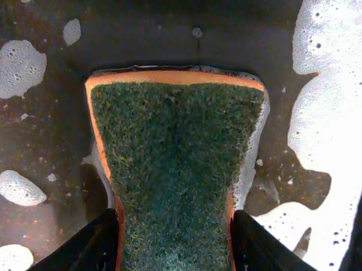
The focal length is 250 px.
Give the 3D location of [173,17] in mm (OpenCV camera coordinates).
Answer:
(-3, -42, 86)

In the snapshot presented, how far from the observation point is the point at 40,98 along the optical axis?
0.280 ft

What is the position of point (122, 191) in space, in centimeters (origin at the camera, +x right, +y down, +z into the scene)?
(-1.9, 1.8, 7.8)

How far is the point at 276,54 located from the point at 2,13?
96 mm

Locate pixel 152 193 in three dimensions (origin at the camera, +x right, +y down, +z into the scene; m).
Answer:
(-0.009, 0.018, 0.078)

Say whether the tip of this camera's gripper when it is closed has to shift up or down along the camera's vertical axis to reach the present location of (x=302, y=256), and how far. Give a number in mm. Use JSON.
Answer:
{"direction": "down", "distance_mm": 23}

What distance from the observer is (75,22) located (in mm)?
82

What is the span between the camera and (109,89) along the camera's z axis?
71 mm

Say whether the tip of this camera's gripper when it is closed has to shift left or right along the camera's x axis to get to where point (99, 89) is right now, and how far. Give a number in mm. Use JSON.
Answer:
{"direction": "left", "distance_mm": 21}

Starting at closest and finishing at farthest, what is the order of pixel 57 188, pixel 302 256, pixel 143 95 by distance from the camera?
pixel 143 95
pixel 57 188
pixel 302 256

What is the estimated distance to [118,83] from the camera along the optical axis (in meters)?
0.07

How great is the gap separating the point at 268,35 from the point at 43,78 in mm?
83

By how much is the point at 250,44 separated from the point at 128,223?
0.08m

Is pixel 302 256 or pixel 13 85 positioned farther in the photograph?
pixel 302 256

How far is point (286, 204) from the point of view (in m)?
0.11

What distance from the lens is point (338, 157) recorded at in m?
0.11

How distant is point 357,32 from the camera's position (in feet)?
0.31

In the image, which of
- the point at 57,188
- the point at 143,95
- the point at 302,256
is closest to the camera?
the point at 143,95

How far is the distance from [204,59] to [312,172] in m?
0.07

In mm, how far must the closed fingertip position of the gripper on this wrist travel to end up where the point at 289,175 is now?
53

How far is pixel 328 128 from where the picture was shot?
0.10 metres

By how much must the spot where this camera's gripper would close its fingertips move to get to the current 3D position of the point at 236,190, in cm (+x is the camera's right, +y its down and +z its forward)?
(2.6, -1.1, 0.7)

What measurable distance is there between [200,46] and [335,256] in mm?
114

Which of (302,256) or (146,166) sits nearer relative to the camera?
(146,166)

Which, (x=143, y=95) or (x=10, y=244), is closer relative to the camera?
(x=143, y=95)

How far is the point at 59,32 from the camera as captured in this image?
0.08m

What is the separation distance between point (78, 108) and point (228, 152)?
0.06 meters
